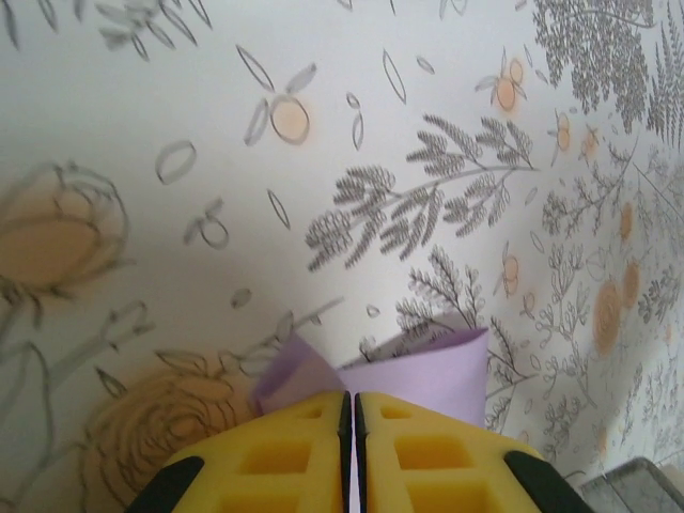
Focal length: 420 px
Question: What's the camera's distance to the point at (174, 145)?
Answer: approx. 7.1cm

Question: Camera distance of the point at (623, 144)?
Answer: approx. 22.1cm

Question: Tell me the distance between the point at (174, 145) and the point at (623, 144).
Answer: approx. 23.7cm

